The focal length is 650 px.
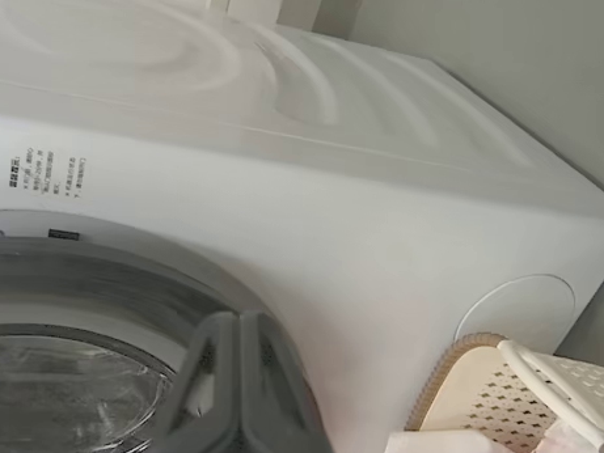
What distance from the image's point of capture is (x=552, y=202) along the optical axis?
499 millimetres

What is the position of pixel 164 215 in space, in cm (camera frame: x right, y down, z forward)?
(-9.0, -0.7, 41.2)

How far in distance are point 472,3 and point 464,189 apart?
41.6cm

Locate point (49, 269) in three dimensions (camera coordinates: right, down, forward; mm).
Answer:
(-150, 25, 367)

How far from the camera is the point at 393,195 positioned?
44.3 cm

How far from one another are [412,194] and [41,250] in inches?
9.56

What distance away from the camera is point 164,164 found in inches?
15.37

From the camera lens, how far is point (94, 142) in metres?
0.372

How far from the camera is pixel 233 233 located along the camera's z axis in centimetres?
43.2

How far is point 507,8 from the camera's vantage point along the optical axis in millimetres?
747

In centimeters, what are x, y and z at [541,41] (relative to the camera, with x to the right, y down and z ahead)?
(23.9, -18.7, 68.8)

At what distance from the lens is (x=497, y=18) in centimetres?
76.0

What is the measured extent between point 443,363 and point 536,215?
142 millimetres

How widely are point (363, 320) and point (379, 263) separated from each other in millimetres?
53

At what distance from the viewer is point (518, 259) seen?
508mm

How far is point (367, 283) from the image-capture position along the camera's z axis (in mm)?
486
